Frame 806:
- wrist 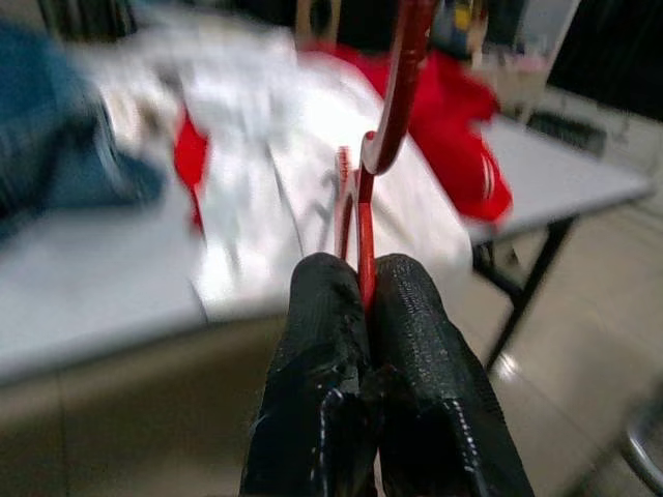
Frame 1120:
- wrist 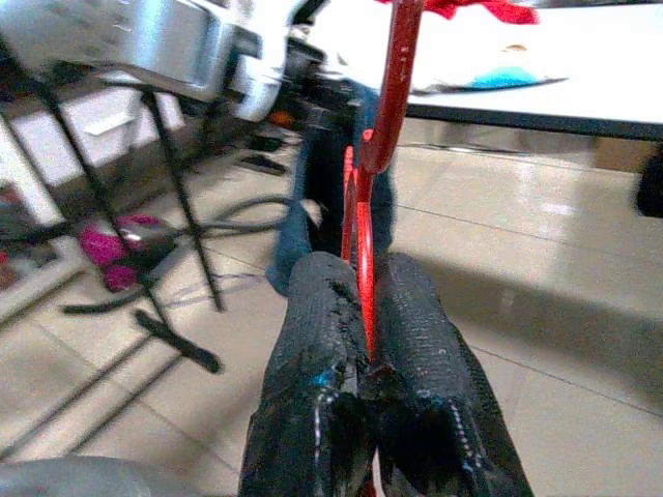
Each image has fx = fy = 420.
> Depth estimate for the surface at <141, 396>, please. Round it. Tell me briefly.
It's about 1.02 meters away.
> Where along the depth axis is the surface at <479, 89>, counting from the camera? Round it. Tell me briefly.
Maybe 0.52 meters.
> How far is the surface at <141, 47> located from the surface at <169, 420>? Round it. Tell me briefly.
Best guess: 0.94 meters.
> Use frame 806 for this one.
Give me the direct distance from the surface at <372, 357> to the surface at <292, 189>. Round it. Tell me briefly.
Looks like 0.23 meters.
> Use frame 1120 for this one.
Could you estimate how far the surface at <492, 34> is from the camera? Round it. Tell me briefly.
The camera is 0.58 meters from the surface at <492, 34>.
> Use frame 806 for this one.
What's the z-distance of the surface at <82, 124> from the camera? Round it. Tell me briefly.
It's 0.26 meters away.
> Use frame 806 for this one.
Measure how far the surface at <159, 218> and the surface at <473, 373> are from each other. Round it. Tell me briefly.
Approximately 0.29 meters.
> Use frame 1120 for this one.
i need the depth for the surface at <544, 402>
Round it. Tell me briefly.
Somewhere near 0.90 meters.
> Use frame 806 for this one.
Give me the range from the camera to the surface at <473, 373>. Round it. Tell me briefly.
Somewhere near 0.06 meters.
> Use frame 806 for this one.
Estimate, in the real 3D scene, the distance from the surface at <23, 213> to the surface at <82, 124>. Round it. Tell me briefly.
About 0.07 meters apart.
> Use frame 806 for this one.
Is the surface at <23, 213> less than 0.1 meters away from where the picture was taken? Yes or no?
No
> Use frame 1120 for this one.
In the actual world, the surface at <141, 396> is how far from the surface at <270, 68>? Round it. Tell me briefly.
Approximately 1.00 meters.
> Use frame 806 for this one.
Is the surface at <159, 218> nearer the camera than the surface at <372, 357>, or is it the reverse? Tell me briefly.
Pretty sure it's the surface at <372, 357>.
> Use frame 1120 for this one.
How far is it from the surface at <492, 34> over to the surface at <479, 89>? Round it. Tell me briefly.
approx 0.12 meters
